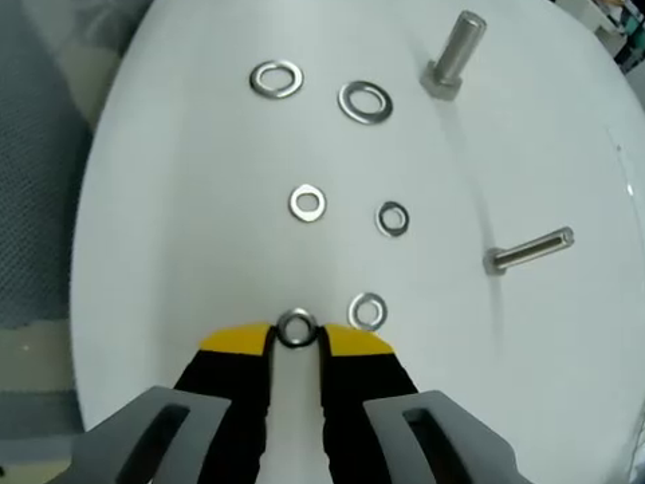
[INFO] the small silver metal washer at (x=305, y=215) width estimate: 18 mm.
